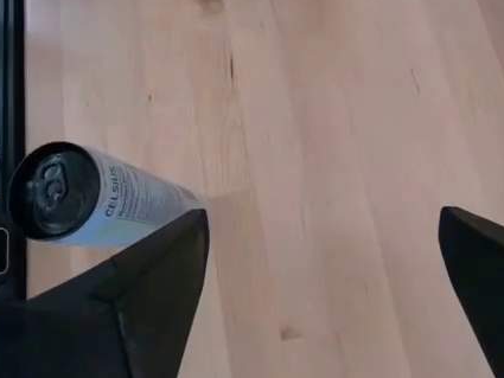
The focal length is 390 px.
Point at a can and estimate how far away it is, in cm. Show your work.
Pixel: (89, 202)
Edges: (97, 245), (112, 156)
Span in pixels = √((112 − 97)² + (245 − 156)²) = 90 px
True span ≈ 5.1 cm
Depth = focal length × true span ÷ span in pixels = 390 × 5.1 ÷ 90 = 22.1 cm
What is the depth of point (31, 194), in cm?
20.7
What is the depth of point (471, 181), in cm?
32.0
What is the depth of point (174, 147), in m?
0.370
